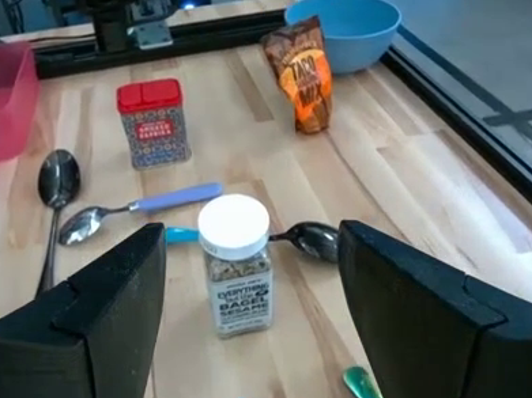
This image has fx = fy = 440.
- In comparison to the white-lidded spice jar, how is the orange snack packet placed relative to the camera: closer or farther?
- farther
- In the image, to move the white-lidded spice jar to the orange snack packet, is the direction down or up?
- up
